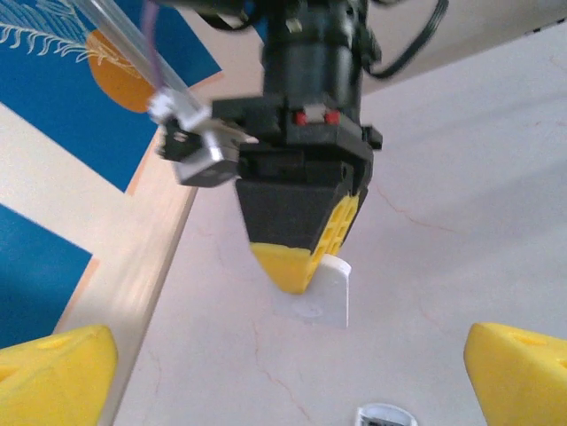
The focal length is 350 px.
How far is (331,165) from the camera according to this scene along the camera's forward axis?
170 millimetres

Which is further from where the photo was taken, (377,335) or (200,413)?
(200,413)

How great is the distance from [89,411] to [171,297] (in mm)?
536

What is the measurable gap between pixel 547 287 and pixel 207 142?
329 mm

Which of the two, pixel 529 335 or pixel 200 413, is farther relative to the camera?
pixel 200 413

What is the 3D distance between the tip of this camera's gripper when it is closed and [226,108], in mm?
115

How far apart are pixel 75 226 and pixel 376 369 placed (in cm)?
47.8

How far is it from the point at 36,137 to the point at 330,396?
1.772 ft

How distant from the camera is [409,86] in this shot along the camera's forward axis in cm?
58.0

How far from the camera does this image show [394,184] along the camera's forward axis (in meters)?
0.48

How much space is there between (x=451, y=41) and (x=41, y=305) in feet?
2.53

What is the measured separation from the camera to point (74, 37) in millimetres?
604

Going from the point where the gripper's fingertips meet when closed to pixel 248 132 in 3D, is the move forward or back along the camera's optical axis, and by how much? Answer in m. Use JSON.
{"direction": "forward", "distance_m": 0.068}

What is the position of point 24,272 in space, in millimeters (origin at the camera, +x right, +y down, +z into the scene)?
(-352, 81, 468)

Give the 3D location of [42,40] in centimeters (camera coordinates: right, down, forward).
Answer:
(-38.8, -27.7, 55.6)

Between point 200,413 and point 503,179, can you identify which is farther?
point 200,413

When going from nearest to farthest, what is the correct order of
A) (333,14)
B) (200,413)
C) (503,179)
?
1. (333,14)
2. (503,179)
3. (200,413)

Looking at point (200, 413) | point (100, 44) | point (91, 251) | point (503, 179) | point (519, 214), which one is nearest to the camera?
point (519, 214)

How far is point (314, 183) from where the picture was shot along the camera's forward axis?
0.568ft

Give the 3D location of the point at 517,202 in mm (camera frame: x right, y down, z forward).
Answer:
(255, -11, 377)

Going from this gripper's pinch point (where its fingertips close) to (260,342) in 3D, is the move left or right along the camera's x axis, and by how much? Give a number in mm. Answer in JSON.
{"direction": "left", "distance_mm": 33}

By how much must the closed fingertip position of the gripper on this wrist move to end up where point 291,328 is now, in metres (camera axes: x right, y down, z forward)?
(0.008, 0.110, 0.342)

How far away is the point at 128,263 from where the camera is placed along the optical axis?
23.67 inches

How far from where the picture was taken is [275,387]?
402 mm

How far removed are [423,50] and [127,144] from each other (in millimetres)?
571

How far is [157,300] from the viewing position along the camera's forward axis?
0.63 meters

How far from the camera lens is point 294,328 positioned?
43.3 centimetres
